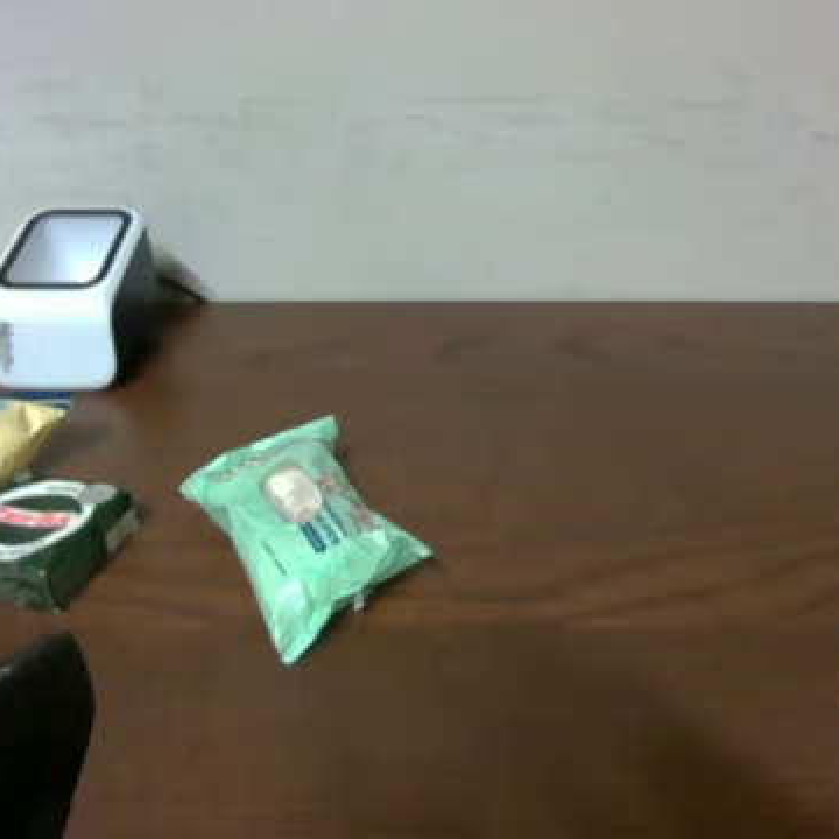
[request] Suppose this picture is shown in a mirrored, selfie-style preview. Does the small teal-green packet seen at (318, 546) appear on the right or left side of the small dark green packet seen at (24, 551)?
[reply] left
[request] Suppose a hand passes sideways just in front of the lens, blocking the small dark green packet seen at (24, 551) earlier than the small teal-green packet seen at (318, 546). From which side, left or right, did it enter?
[reply] left
